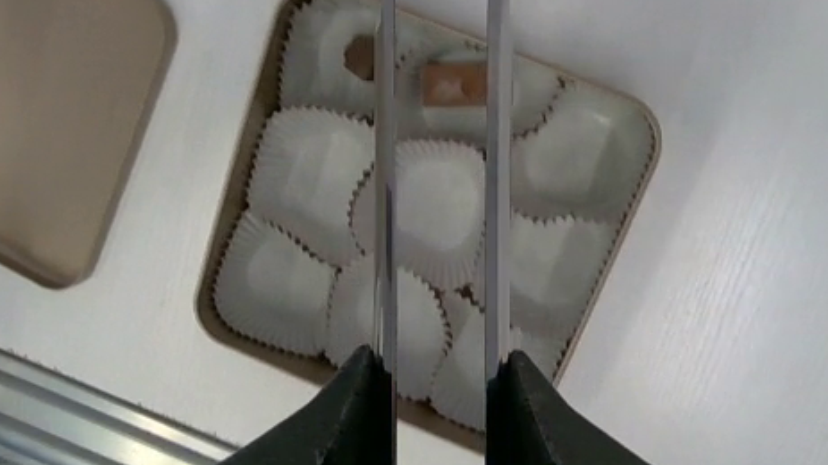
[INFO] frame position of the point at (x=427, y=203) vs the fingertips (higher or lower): Higher.
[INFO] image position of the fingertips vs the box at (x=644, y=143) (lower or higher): Lower.
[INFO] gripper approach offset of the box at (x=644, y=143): 17 centimetres.
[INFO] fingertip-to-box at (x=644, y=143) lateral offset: Right 9 centimetres.
